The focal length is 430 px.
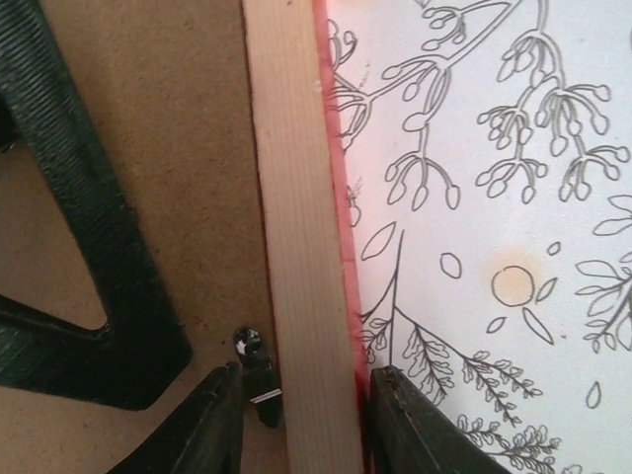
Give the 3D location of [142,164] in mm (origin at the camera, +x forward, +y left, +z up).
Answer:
(111, 46, 19)

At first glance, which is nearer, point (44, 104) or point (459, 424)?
point (44, 104)

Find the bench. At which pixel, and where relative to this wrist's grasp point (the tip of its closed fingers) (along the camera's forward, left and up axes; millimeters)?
(569, 247), offset (0, -58, 32)

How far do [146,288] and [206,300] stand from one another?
32mm

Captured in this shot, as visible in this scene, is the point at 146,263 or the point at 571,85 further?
the point at 571,85

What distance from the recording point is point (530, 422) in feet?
0.31

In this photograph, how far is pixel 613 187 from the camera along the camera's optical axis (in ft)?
0.31

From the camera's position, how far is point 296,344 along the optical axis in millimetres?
98

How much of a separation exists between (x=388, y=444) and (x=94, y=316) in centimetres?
8.3

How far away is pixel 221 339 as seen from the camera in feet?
0.35

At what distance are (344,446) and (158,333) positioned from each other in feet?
0.16

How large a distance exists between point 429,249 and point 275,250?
36 mm

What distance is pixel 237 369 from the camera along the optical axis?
92 millimetres

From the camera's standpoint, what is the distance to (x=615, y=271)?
9.3 centimetres

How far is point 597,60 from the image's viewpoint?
0.312 feet

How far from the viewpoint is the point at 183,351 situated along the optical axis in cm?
8.2

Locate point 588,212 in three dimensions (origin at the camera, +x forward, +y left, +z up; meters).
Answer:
(0.095, -0.059, 0.005)
